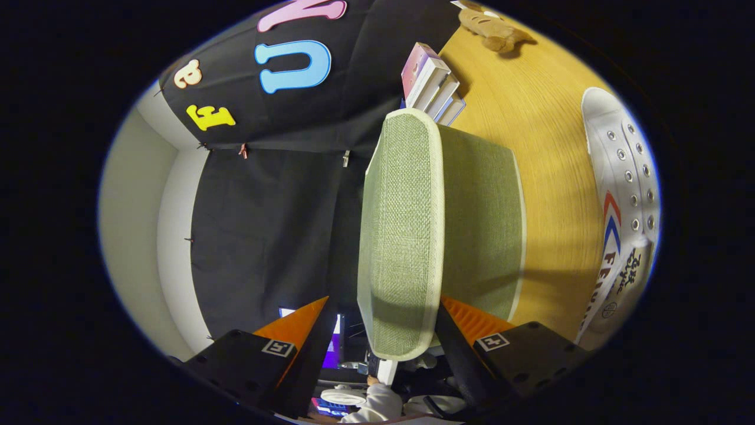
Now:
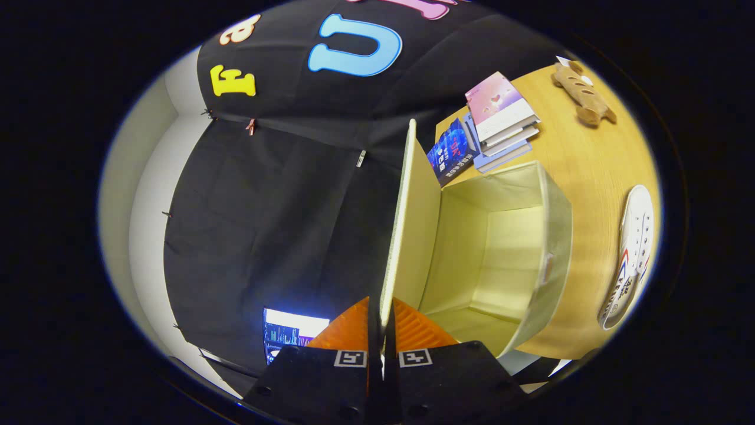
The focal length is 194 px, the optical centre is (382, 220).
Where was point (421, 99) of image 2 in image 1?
[375, 89]
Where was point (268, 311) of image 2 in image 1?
[283, 311]
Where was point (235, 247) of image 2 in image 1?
[250, 257]
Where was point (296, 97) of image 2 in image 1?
[270, 117]
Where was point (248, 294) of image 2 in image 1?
[266, 298]
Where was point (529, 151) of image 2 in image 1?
[464, 108]
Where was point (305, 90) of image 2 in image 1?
[274, 110]
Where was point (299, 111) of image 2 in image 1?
[278, 129]
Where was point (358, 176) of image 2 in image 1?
[346, 175]
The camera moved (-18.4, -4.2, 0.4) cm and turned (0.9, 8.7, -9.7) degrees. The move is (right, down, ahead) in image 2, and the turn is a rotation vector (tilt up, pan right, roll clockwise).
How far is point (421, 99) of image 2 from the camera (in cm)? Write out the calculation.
In image 1: (375, 89)
Lens distortion: too large to triangulate
Estimated depth ≈ 66.1 cm
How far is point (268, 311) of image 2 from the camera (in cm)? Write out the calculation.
In image 1: (283, 311)
Lens distortion: too large to triangulate
Estimated depth ≈ 71.1 cm
